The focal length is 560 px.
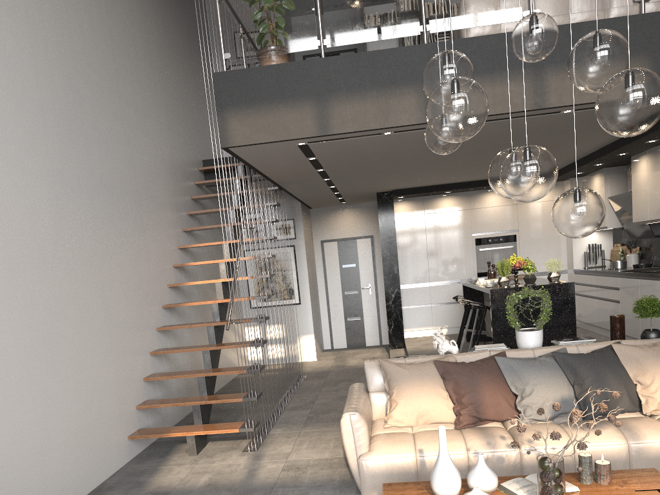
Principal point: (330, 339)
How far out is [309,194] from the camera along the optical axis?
8404mm

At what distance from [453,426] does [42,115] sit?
3.83m

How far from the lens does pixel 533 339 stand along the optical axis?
4553 millimetres

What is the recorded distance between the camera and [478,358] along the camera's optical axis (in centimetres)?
433

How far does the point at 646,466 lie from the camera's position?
3468 millimetres

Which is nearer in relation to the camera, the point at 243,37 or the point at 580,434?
the point at 580,434

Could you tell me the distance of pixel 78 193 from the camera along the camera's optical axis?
4671mm

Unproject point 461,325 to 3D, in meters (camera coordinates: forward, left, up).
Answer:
(8.21, -1.92, 0.20)

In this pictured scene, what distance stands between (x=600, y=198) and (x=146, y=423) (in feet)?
14.8

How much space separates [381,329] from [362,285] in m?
0.89

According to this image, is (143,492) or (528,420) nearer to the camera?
(528,420)

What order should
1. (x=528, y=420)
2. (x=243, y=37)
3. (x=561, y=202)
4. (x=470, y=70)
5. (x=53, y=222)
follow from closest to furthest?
(x=470, y=70), (x=561, y=202), (x=528, y=420), (x=53, y=222), (x=243, y=37)

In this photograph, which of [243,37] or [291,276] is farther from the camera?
[291,276]

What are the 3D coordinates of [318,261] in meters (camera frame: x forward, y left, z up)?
(10.57, 0.22, 1.46)

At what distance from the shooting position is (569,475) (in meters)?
3.02

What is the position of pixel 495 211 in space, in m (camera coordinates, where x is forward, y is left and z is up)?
(9.12, -2.67, 2.07)

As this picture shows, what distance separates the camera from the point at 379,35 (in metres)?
4.56

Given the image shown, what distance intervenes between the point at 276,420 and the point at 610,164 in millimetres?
5523

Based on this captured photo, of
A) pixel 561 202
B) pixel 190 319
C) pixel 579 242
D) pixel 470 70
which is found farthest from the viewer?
pixel 579 242

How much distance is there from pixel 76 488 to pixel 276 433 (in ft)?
6.26

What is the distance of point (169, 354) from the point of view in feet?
20.7

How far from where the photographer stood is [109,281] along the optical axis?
506 cm

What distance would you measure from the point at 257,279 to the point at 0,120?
19.1 ft
